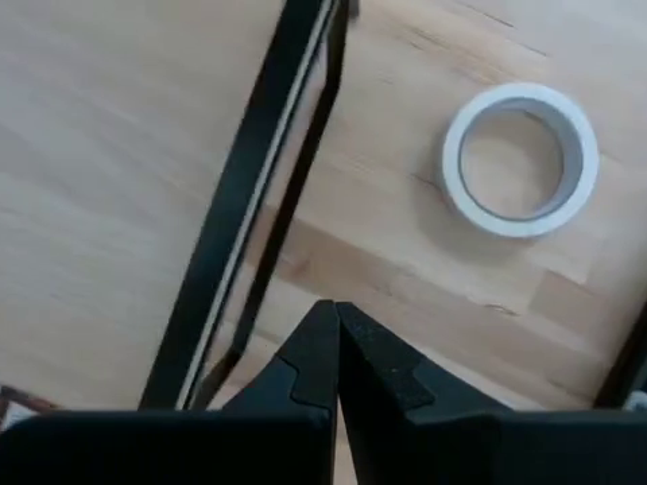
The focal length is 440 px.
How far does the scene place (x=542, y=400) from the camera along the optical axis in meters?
0.321

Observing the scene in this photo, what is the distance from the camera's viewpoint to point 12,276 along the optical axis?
0.160 m

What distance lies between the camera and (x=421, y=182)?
31.2cm

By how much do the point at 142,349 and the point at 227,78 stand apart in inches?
4.26

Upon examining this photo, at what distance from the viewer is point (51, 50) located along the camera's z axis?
15.9 centimetres

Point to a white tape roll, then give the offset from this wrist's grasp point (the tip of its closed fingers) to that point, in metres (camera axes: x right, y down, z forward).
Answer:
(519, 159), offset (0.134, -0.077, 0.205)

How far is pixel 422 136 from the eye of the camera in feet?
1.020

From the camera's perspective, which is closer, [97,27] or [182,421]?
[182,421]

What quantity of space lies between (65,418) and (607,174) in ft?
1.199

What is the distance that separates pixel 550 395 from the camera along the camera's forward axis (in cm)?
32.1

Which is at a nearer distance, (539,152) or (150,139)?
(150,139)

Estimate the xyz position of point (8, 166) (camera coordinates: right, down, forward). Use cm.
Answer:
(-12.2, -3.0, 15.9)

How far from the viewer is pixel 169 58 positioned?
0.162 metres

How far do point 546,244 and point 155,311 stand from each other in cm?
27.2

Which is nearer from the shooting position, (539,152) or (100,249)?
(100,249)

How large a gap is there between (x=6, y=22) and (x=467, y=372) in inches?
12.91

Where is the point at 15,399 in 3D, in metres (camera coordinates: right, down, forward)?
(-0.219, 0.111, 0.291)

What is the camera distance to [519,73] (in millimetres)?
313
